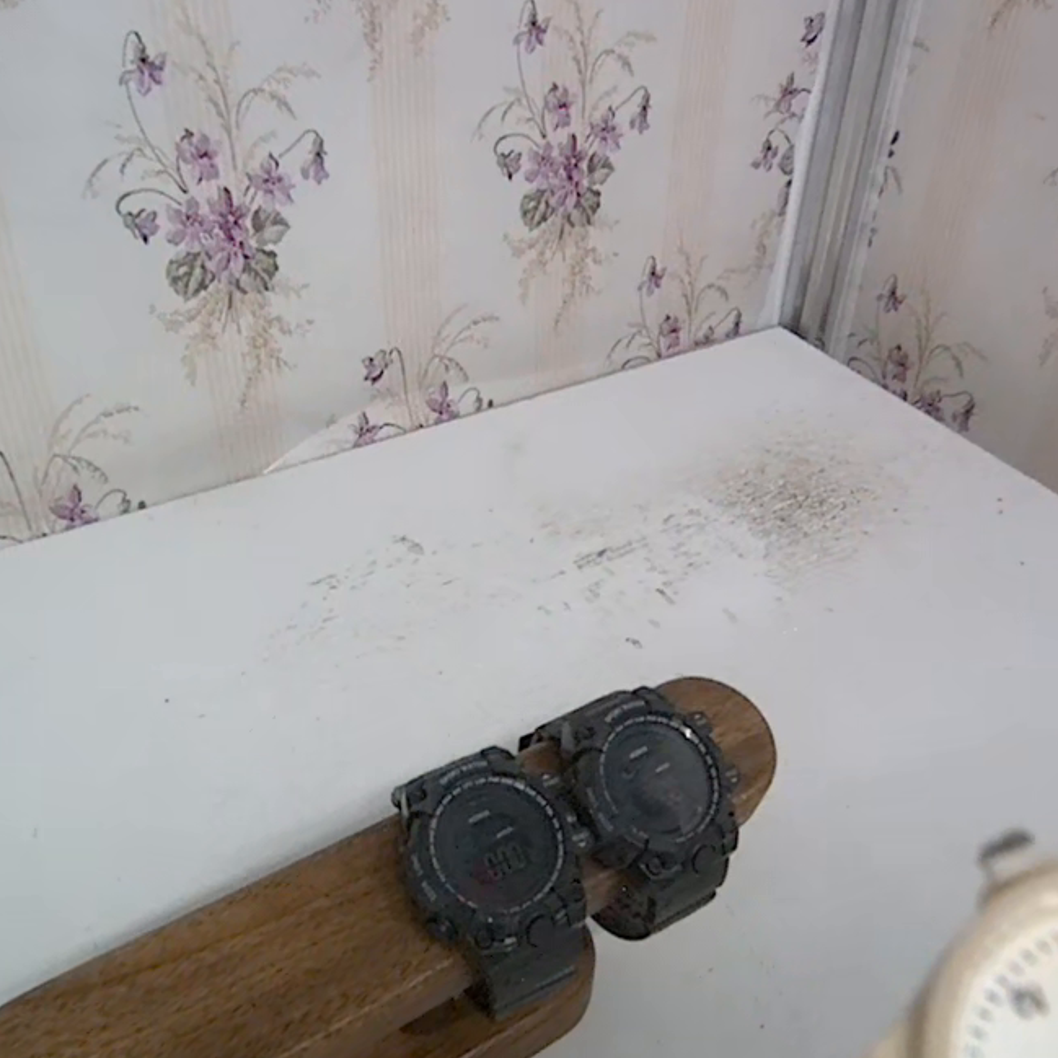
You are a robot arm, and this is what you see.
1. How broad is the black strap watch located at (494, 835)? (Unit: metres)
0.050
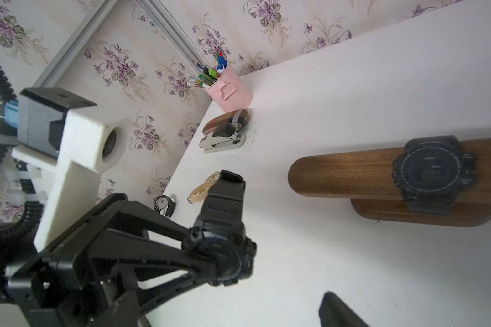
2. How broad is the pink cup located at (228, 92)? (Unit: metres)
0.108
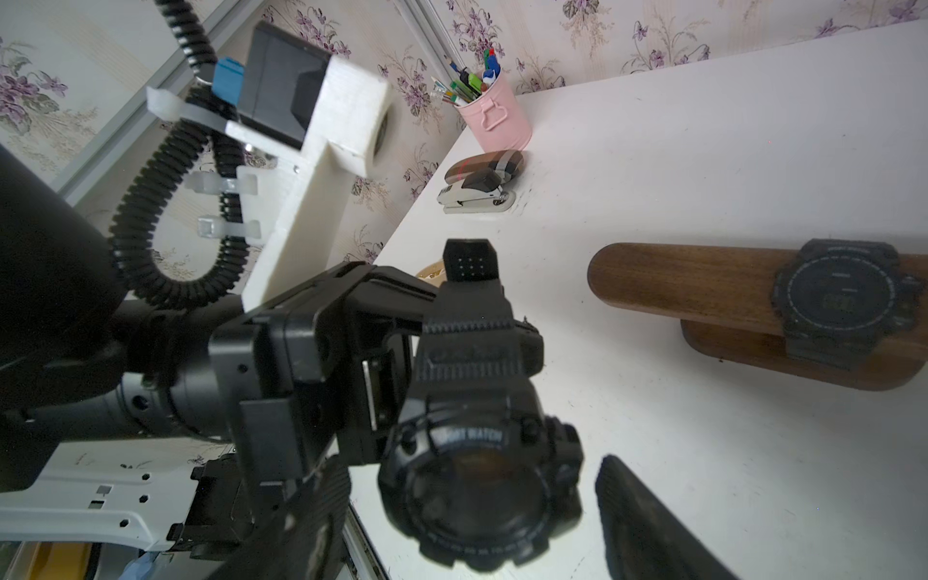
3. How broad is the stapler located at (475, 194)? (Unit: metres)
0.060
